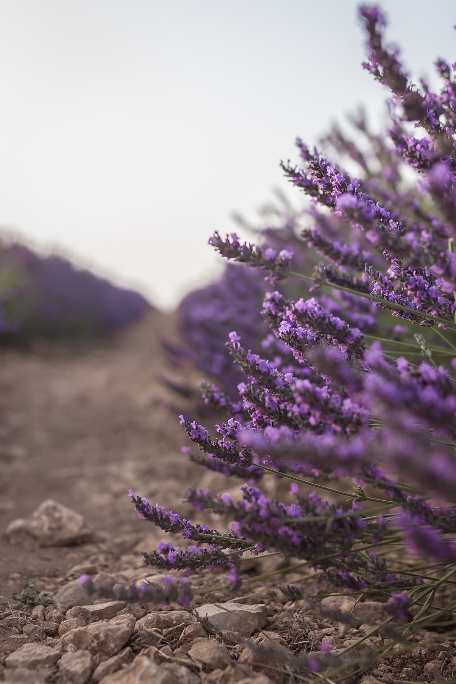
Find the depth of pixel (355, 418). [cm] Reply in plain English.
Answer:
Pixel (355, 418) has a depth from the camera of 46.9 centimeters.
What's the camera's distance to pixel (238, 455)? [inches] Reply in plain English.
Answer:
In this image, the depth of pixel (238, 455) is roughly 21.2 inches.
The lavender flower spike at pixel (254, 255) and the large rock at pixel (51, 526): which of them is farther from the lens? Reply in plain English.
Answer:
Depth comparison of the lavender flower spike at pixel (254, 255) and the large rock at pixel (51, 526): the farther is the large rock.
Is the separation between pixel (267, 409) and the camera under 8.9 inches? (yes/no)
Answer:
no
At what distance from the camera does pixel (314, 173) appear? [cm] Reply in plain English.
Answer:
The depth of pixel (314, 173) is 54.9 centimeters.
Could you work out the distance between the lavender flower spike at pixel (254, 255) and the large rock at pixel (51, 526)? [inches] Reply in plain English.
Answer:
The distance from the lavender flower spike at pixel (254, 255) to the large rock at pixel (51, 526) is 16.8 inches.
